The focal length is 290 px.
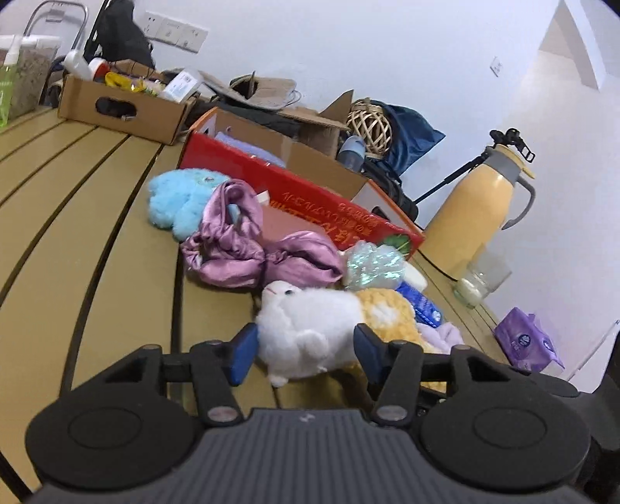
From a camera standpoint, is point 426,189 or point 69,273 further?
point 426,189

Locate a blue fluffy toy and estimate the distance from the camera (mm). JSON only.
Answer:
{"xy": [182, 202], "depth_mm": 221}

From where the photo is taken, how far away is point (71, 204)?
0.597ft

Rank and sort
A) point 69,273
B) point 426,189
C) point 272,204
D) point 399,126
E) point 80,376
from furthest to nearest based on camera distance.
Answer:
point 426,189
point 399,126
point 272,204
point 69,273
point 80,376

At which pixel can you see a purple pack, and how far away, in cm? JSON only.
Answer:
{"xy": [527, 343], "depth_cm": 36.2}

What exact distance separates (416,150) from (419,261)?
0.597 m

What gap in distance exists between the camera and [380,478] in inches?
1.57

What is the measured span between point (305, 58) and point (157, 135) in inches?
28.67

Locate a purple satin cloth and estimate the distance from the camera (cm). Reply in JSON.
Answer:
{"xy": [248, 248], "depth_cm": 19.7}

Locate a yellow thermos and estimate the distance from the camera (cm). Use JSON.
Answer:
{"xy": [477, 217], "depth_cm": 50.9}

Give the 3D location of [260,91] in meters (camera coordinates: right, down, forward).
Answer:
(-0.117, -0.405, 0.613)

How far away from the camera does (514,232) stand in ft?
5.085

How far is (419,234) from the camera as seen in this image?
15.30 inches

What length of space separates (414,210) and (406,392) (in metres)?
0.910

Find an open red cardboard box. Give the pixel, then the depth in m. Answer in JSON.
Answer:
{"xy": [310, 202], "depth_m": 0.318}

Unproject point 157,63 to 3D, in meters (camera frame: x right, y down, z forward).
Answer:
(-0.500, -0.650, 0.702)

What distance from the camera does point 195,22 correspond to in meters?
0.654

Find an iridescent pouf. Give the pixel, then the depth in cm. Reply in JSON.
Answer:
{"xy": [374, 266], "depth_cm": 28.2}

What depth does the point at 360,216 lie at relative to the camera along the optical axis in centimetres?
34.0

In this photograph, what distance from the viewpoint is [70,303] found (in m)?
0.126

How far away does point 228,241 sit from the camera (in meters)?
0.188

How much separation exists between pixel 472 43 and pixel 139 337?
1531 mm

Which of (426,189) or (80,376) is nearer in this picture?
(80,376)
